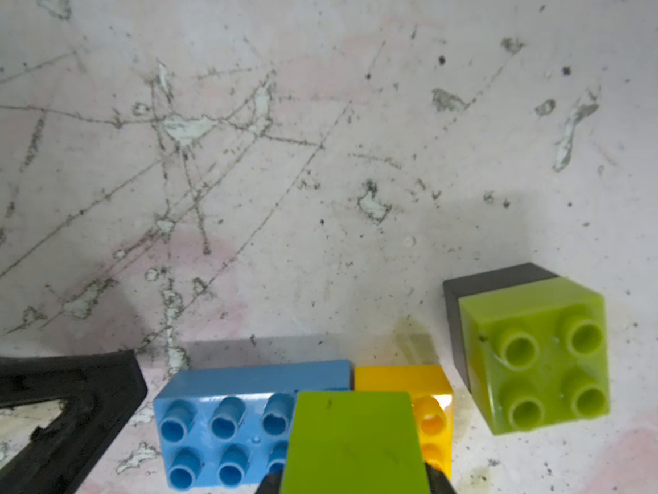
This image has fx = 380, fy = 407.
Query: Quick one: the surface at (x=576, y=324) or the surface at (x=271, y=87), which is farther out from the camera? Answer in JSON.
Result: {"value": "surface at (x=271, y=87)"}
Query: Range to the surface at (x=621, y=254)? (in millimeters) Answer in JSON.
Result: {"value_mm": 127}
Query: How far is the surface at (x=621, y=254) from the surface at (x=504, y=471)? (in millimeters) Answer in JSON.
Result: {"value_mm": 86}
